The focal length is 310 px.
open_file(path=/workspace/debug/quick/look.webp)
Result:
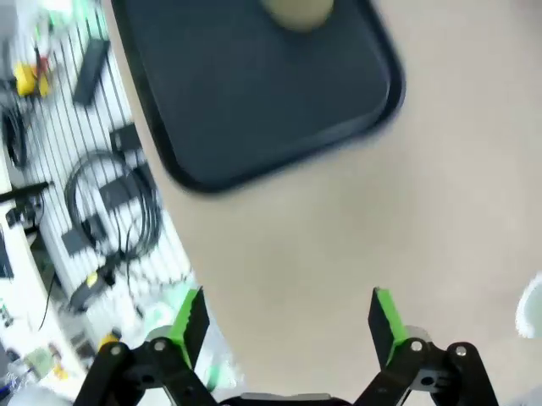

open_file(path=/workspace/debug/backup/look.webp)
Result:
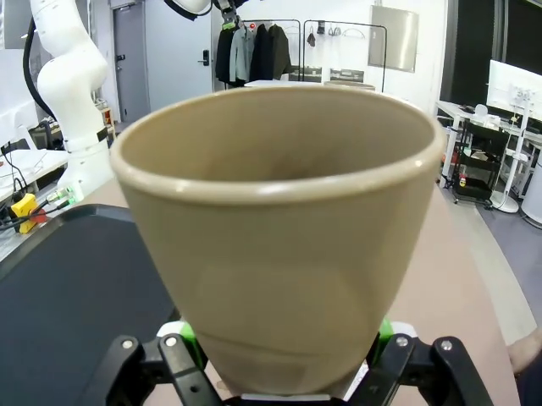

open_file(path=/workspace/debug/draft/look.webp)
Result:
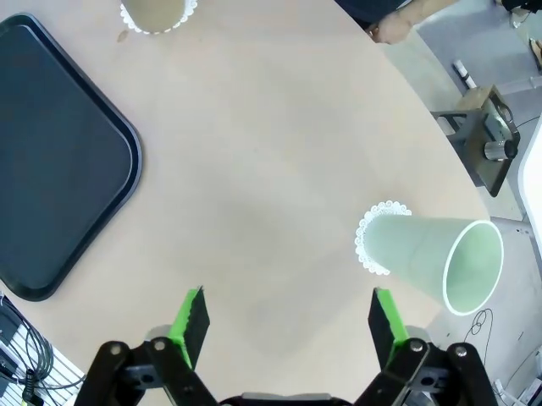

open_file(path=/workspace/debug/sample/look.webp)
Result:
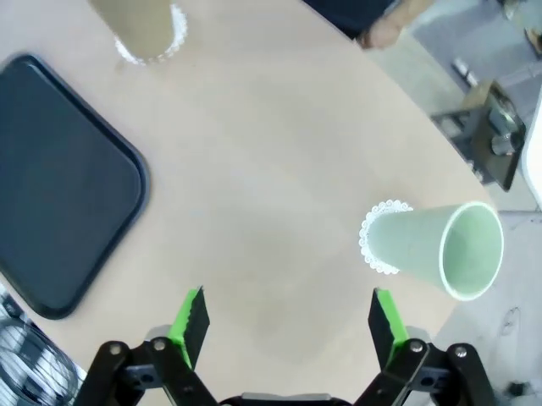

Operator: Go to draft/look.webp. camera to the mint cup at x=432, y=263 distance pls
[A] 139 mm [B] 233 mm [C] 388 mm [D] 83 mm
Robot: B
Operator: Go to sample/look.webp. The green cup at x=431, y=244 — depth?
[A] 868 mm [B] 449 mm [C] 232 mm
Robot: C
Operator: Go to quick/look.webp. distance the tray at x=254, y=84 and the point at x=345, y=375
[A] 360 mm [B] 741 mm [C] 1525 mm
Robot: A
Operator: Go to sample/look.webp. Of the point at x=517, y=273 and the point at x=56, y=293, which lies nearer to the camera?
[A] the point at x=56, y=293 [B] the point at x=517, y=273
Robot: A
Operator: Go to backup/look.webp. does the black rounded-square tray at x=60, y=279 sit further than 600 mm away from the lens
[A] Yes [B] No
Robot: B
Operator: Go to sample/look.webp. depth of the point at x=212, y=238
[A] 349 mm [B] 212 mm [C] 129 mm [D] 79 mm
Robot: A
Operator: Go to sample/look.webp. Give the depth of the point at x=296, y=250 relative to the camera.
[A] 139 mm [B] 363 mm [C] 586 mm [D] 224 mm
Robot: B
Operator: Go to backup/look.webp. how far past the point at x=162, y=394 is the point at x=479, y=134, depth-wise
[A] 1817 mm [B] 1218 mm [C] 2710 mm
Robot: A
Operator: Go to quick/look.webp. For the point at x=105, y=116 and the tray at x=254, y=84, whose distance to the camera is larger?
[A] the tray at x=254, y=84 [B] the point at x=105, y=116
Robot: B
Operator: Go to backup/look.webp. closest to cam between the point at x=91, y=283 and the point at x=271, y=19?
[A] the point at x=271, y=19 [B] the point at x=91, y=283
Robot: B
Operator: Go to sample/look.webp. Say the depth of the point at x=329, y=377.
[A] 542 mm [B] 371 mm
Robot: B
